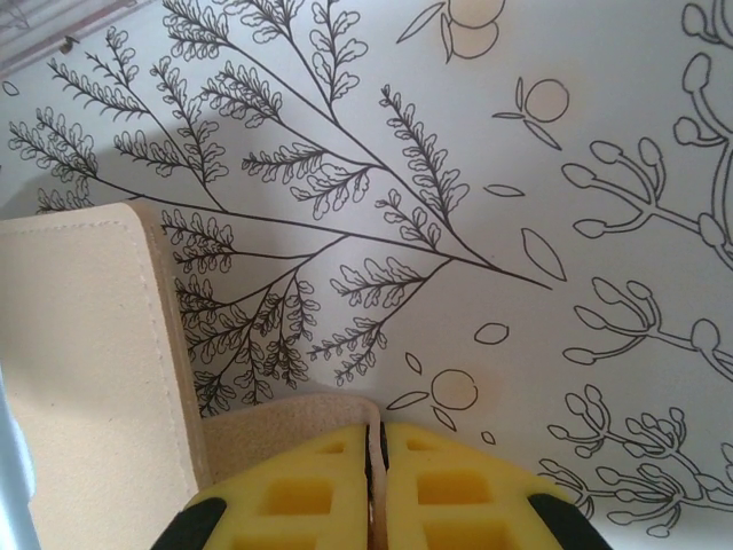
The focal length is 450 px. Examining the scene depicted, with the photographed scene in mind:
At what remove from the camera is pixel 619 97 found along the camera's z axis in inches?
2.78

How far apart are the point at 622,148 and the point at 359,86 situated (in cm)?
4.6

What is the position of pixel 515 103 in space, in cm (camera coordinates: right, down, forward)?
(2.5, -2.9, 7.5)

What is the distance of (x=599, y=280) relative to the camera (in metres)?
0.08

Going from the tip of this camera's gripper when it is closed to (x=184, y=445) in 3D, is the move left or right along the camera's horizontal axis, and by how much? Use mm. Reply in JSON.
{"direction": "left", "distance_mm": 33}

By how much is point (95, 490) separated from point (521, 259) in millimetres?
95

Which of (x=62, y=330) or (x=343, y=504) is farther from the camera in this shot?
(x=62, y=330)

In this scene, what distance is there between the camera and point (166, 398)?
75mm

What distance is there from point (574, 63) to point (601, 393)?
0.187 ft

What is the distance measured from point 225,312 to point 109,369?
0.085 feet

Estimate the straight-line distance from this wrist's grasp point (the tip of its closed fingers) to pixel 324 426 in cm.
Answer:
1.2

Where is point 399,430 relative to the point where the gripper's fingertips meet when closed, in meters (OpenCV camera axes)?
(0.004, -0.006, -0.008)

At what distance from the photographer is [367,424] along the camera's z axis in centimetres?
8.8

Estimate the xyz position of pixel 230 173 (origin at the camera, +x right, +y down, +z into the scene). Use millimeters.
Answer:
(-28, -21, 91)

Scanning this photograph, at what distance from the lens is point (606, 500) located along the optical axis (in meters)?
0.08

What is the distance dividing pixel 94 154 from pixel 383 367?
79mm

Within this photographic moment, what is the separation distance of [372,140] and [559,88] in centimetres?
3.2

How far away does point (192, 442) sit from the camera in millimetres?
77

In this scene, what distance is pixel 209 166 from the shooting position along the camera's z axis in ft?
0.30

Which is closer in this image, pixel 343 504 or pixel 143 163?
pixel 343 504

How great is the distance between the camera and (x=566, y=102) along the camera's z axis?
0.07 metres

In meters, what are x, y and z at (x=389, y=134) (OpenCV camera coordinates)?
(0.004, -0.025, 0.081)

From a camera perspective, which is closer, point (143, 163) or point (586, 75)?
point (586, 75)

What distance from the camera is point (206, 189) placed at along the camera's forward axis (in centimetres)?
9.3
